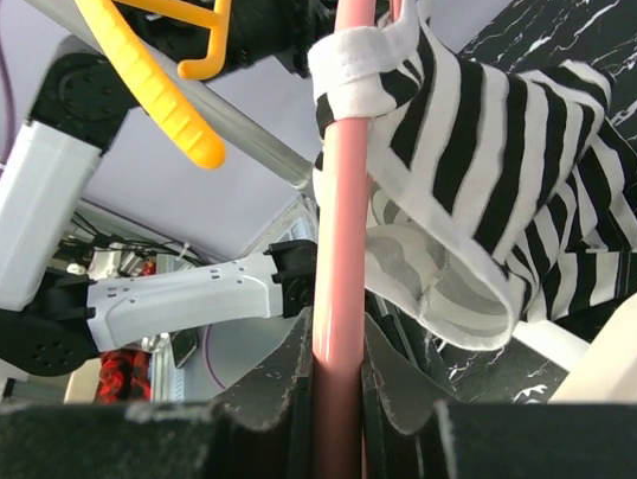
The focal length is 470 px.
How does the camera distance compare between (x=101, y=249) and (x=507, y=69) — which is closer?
(x=507, y=69)

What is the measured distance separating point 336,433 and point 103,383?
141.1 centimetres

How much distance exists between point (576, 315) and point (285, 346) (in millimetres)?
391

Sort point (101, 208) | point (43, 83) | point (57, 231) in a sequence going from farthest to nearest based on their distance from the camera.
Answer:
1. point (101, 208)
2. point (57, 231)
3. point (43, 83)

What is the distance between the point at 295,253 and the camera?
528 mm

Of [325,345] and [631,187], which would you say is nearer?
[325,345]

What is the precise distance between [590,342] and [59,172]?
0.46 m

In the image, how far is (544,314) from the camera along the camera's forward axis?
0.40 m

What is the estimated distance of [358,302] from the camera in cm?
10.1

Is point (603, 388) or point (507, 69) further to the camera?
point (507, 69)

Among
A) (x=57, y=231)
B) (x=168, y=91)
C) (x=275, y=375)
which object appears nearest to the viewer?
(x=275, y=375)

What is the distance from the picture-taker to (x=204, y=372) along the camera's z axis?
2.774 feet

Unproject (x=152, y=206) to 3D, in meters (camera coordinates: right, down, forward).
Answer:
(-0.286, -0.055, 0.818)

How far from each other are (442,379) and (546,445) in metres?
0.49

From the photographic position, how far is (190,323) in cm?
49.9

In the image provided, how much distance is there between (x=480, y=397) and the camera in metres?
0.45

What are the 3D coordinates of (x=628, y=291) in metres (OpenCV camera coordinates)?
(0.263, 0.044, 0.376)

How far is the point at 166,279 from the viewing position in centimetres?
49.6

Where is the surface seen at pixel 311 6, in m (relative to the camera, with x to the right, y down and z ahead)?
(-0.005, -0.179, 0.364)

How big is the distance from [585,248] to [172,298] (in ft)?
1.31

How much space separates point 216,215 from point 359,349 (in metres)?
0.78

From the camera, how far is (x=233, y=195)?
83.4cm

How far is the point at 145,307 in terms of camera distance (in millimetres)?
471
